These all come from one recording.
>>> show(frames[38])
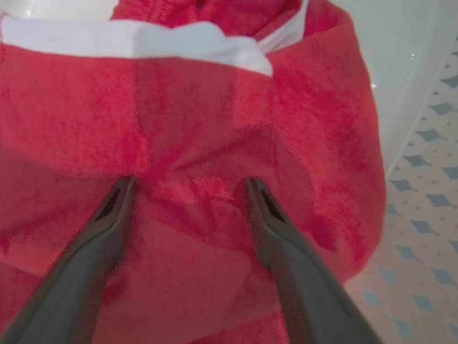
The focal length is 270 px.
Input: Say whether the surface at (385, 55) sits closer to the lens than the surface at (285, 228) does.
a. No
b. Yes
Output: a.
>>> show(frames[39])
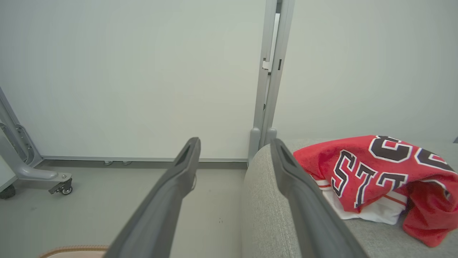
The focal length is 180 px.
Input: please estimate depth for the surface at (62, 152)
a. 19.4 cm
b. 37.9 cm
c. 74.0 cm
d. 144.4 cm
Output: c.
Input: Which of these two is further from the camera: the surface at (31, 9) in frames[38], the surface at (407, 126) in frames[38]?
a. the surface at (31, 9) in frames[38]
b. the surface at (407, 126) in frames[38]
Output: b.
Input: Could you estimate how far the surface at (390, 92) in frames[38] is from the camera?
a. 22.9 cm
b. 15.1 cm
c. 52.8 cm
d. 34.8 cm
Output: b.
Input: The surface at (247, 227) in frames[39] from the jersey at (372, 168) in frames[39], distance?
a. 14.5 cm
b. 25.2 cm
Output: b.
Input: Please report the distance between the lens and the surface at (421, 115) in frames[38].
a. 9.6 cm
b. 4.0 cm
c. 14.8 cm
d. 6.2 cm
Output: c.
